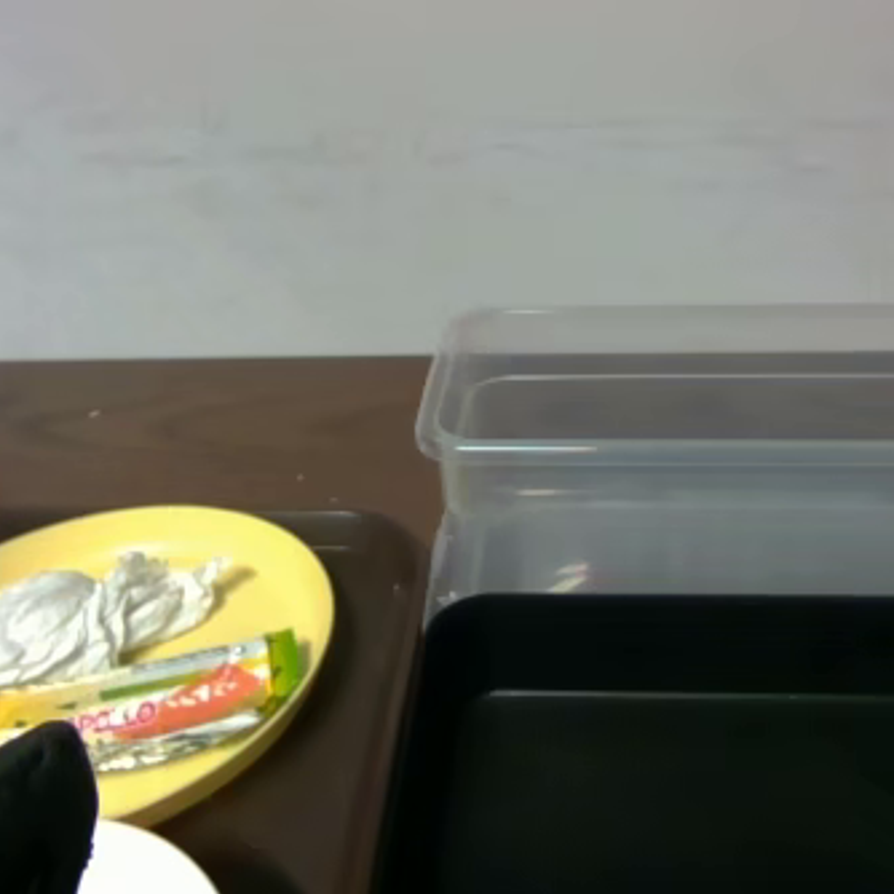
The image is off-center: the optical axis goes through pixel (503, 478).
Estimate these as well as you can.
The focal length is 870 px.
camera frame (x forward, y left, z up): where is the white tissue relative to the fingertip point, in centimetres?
22.9, 16.5, -2.0
